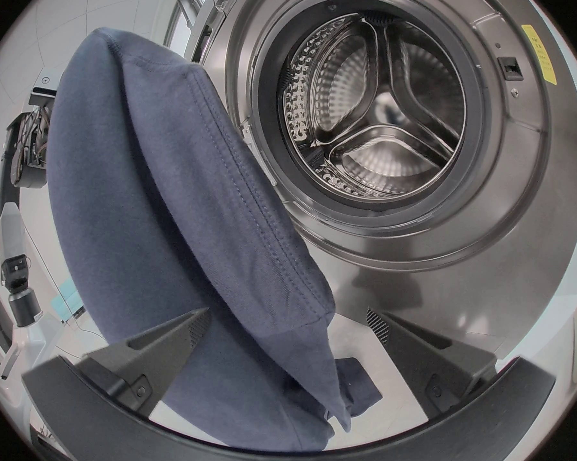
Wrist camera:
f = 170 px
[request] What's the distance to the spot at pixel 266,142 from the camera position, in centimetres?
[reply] 27.3
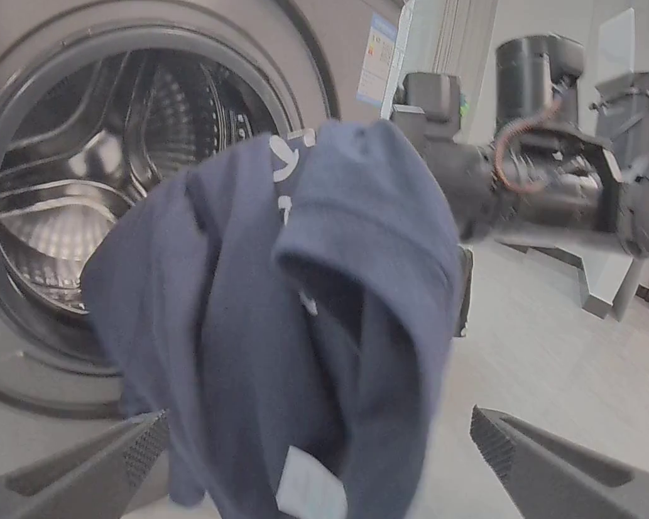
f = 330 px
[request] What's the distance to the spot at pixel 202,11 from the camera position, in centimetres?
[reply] 21.3
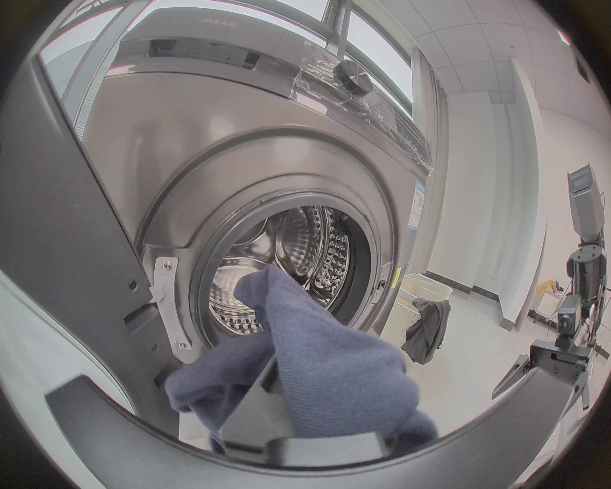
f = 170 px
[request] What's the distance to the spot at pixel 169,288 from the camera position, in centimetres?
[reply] 14.4
